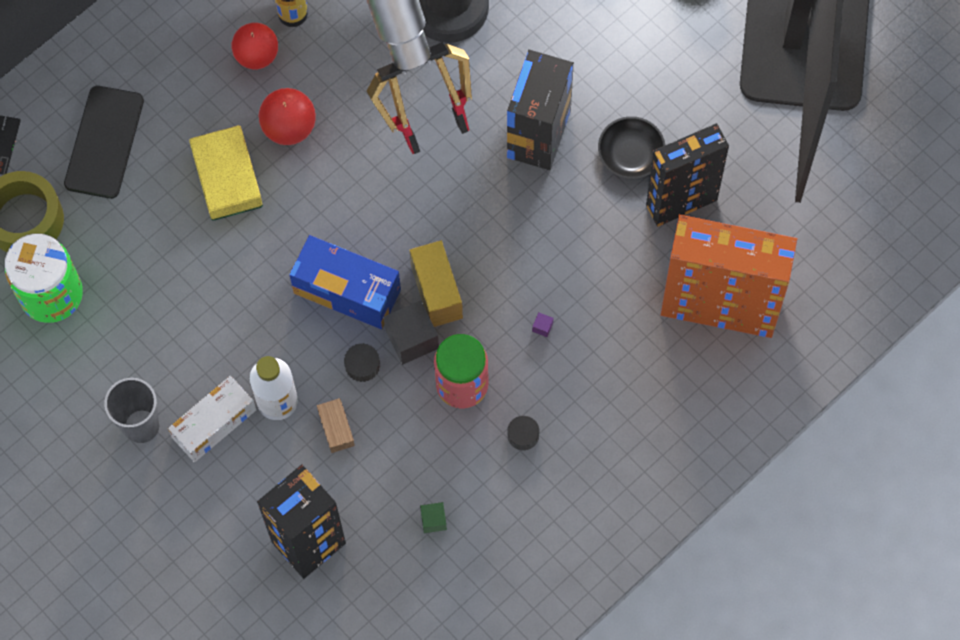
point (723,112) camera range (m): 3.45
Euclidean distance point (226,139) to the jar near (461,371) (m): 0.49
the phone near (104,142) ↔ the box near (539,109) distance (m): 0.62
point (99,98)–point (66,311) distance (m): 0.32
